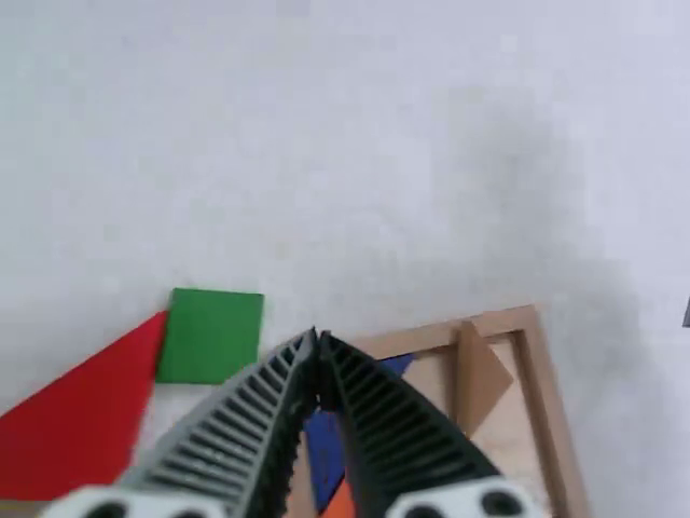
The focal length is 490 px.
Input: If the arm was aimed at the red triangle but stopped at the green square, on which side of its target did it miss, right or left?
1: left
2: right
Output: 2
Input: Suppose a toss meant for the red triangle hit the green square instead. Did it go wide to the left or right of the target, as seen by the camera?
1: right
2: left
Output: 1
